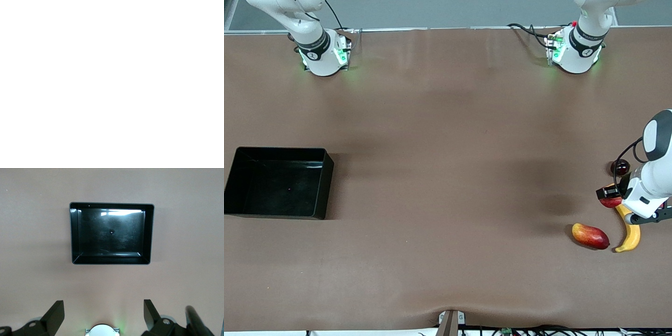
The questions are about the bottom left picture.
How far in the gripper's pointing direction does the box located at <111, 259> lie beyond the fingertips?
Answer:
about 438 mm
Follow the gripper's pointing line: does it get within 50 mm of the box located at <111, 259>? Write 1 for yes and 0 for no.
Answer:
1
